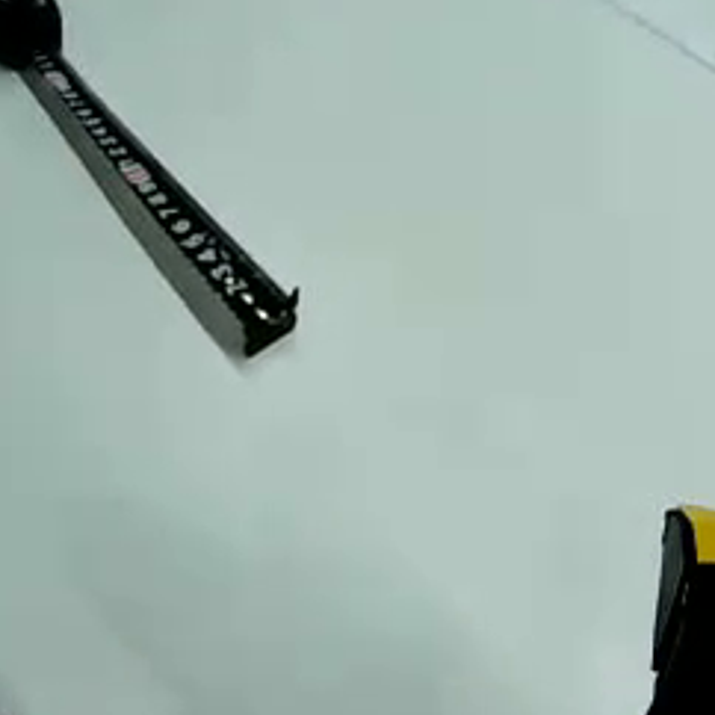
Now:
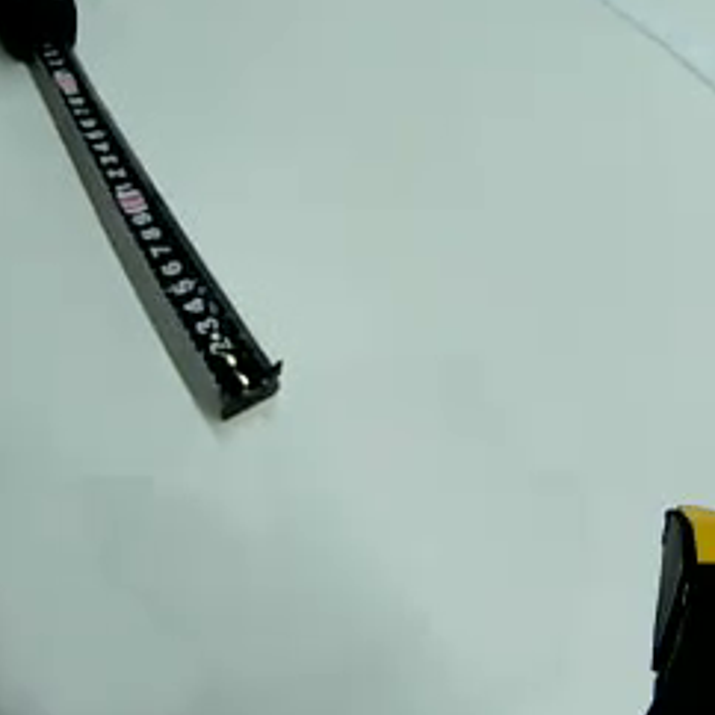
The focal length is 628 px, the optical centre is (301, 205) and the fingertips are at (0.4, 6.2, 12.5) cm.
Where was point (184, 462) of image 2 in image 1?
[203, 411]
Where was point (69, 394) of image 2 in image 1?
[89, 349]
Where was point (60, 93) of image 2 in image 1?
[53, 89]
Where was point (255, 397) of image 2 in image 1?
[278, 329]
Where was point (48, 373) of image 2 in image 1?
[66, 332]
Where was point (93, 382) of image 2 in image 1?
[112, 336]
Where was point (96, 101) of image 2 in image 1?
[89, 94]
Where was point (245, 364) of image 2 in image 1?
[262, 300]
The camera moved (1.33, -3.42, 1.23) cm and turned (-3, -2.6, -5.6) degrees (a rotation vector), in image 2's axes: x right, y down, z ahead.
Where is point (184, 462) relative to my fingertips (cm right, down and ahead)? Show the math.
Same point in image 1: (203, 411)
Lens distortion: too large to triangulate
Depth by eye: about 20.5 cm
Right of the camera: about -4.1 cm
Down from the camera: about 9.0 cm
From the fingertips = (right, down, depth) - fingertips = (-4.1, 9.0, 20.5) - (0.4, 6.2, 12.5) = (-4.5, 2.8, 8.0) cm
Between the fingers? no
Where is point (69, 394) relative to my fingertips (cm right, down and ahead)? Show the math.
Same point in image 1: (89, 349)
Lens distortion: too large to triangulate
Depth by eye: about 21.5 cm
Right of the camera: about -8.7 cm
Down from the camera: about 7.0 cm
From the fingertips = (right, down, depth) - fingertips = (-8.7, 7.0, 21.5) - (0.4, 6.2, 12.5) = (-9.1, 0.8, 9.0) cm
Between the fingers? no
